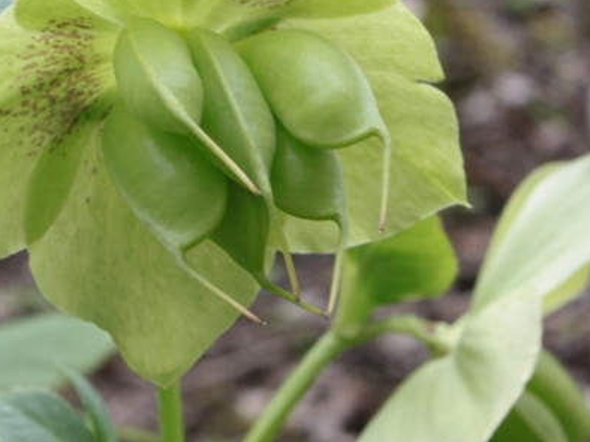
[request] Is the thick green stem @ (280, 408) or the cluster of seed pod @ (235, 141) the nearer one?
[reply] The cluster of seed pod.
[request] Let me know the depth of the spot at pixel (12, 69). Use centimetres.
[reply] Around 14 cm.
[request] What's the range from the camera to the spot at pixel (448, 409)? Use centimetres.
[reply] Around 15 cm.
